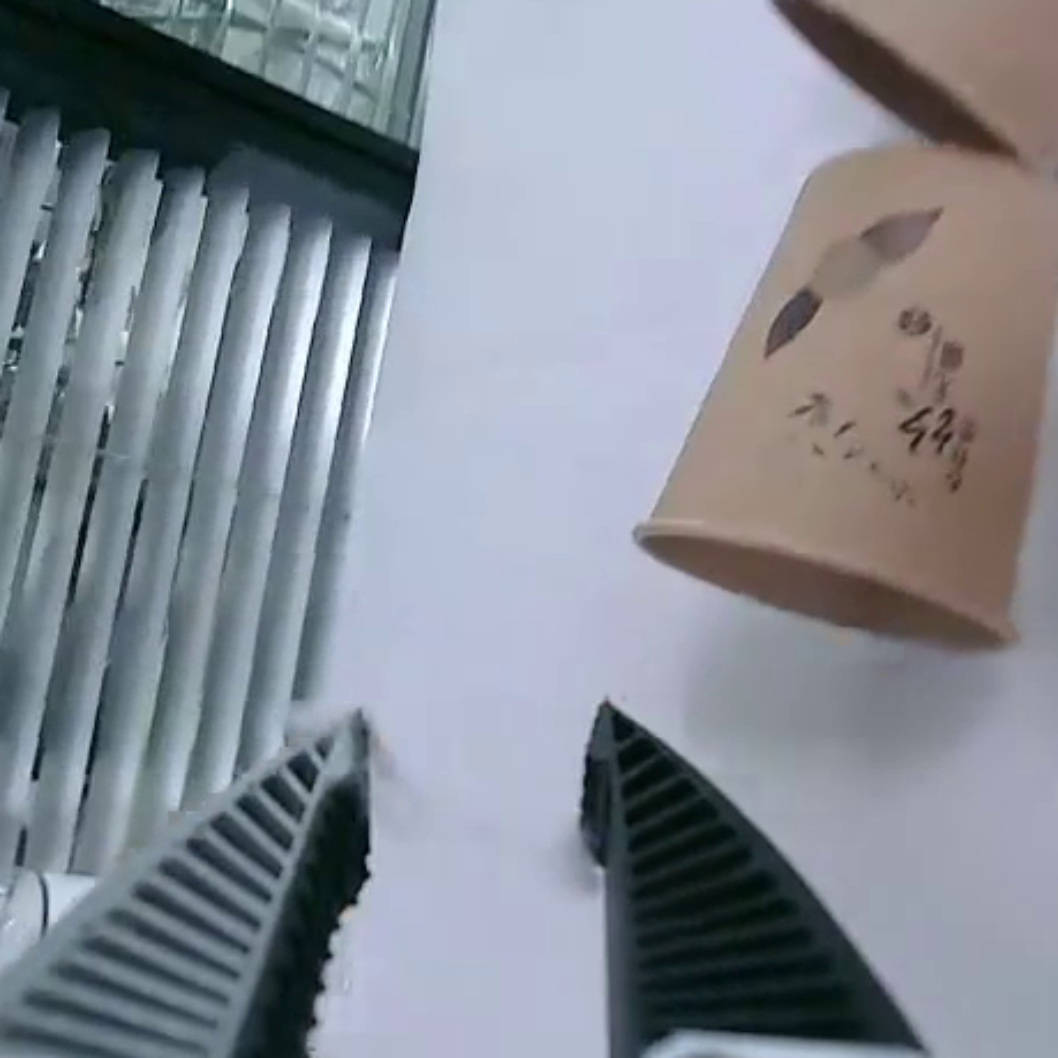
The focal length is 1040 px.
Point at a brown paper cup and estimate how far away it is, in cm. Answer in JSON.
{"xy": [849, 485], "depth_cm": 18.2}
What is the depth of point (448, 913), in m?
0.354
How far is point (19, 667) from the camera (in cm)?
56.6
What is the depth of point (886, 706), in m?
0.228
